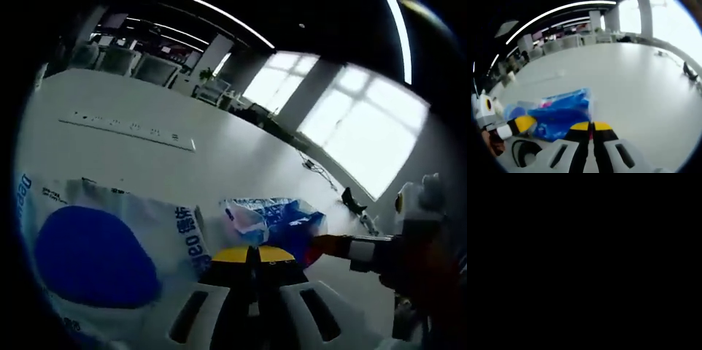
Input: How far would I have to move to get from pixel (x=610, y=77) to the blue packet at (x=561, y=115) in a straight line? Round it.
Output: Just about 19 cm.
Input: What's the range from the camera to the blue packet at (x=561, y=115)? Round it.
Output: Around 13 cm.
Input: Camera distance of the white pack at (x=526, y=104)? Round it.
Output: It's about 19 cm away.
Input: Pixel (x=610, y=122) — depth? Round it.
Output: Around 14 cm.
Input: Compared with pixel (x=633, y=139), is pixel (x=610, y=77) farther from the camera?
Output: Yes
